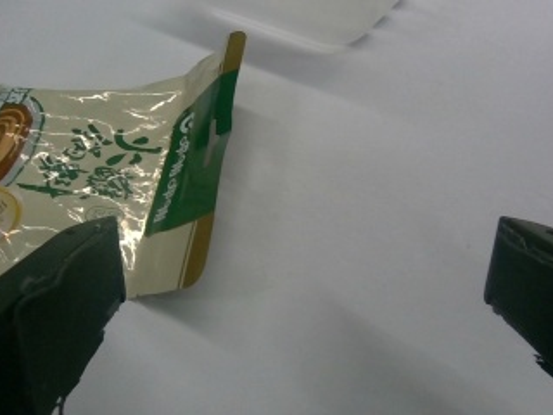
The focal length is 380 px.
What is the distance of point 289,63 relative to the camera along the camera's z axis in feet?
0.758

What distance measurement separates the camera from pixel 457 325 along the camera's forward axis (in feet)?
0.454

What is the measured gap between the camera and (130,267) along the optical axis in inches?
6.26

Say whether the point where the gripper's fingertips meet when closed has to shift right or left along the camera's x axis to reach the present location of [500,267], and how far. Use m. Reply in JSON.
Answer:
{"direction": "right", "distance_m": 0.042}

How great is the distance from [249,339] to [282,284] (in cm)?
2.5

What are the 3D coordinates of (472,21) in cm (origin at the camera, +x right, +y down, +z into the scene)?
(12.7, -12.0, 24.2)

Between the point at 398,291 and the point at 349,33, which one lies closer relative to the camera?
the point at 398,291

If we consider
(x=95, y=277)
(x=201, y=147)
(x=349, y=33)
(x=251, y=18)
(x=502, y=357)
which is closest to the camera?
(x=95, y=277)

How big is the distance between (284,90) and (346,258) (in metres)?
0.110

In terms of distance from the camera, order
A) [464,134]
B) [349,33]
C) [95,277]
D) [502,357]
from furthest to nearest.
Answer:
[349,33]
[464,134]
[502,357]
[95,277]

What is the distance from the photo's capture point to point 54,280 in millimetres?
63

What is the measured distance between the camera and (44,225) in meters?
0.167

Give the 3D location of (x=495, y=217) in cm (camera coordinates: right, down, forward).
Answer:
(9.4, 0.4, 16.2)

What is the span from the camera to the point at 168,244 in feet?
0.485

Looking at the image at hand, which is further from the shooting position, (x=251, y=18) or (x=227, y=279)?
(x=251, y=18)

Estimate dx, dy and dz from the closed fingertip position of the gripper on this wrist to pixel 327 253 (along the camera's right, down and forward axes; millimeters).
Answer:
(14, 13, 45)

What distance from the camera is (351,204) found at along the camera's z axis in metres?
0.170

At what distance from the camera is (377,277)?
0.150 m

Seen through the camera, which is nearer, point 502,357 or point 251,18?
point 502,357

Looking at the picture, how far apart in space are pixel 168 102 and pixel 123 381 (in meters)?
0.140

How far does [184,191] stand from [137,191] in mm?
31

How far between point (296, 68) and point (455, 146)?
0.103 metres

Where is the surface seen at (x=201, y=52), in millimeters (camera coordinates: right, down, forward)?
(-50, -103, 247)

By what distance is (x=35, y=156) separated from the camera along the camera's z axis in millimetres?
183

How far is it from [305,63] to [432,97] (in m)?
0.078

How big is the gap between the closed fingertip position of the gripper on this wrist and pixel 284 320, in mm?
48

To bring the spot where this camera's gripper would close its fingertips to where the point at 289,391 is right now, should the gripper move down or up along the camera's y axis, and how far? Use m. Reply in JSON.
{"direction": "down", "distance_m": 0.057}
